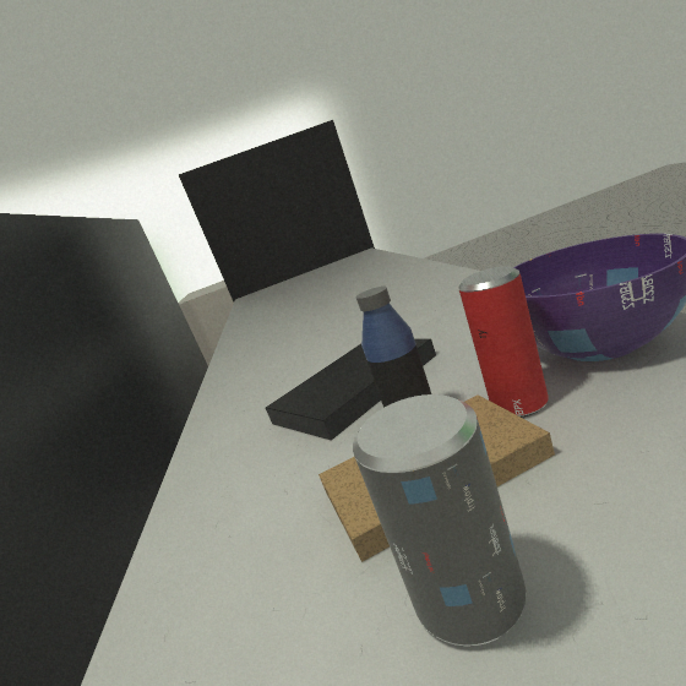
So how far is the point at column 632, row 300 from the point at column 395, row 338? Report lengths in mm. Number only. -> 205
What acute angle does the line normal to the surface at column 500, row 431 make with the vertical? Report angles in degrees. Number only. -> 0
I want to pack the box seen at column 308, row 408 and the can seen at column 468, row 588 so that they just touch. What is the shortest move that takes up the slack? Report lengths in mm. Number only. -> 216
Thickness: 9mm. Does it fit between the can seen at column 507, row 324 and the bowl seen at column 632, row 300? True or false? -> true
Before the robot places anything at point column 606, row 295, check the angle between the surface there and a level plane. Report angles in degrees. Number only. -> 89
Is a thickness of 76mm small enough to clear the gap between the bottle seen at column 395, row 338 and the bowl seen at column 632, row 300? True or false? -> true
